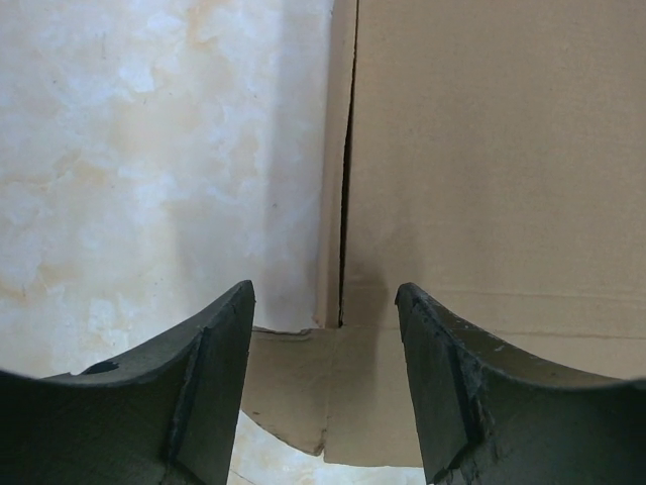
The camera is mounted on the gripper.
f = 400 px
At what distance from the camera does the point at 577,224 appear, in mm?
Approximately 176 mm.
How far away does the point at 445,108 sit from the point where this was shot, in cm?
Looks like 17.2 cm.
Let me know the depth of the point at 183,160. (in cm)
About 21.8 cm.
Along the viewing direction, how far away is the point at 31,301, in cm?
The camera is 20.3 cm from the point at 31,301.
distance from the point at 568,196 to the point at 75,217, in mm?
Approximately 246 mm.
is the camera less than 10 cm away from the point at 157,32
Nope.
